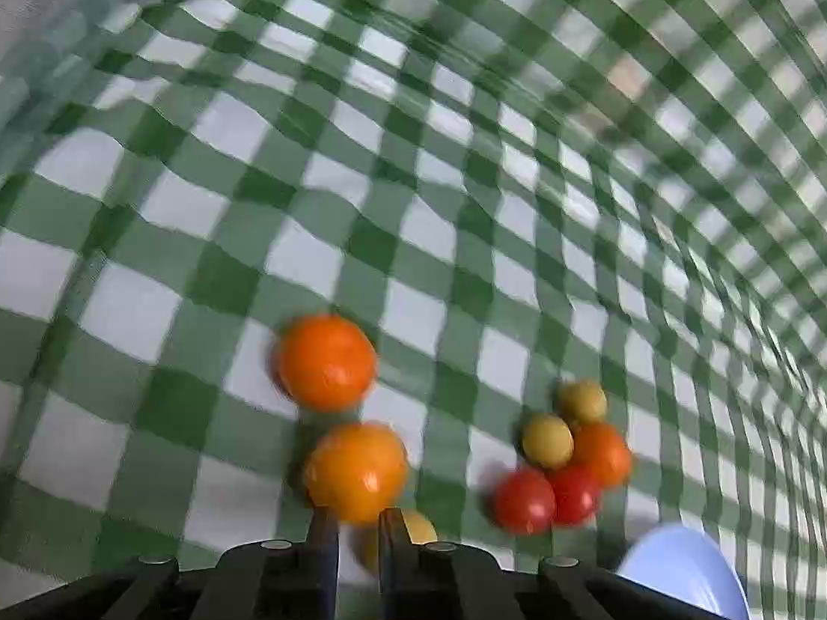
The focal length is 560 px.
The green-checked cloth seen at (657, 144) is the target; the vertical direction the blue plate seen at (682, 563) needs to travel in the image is up.
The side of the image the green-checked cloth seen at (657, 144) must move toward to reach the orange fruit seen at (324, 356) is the left.
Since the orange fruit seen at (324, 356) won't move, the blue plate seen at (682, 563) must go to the left in the image to meet it.
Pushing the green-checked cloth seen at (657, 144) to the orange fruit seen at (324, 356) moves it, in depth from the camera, closer
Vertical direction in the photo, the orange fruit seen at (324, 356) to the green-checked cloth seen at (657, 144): up.
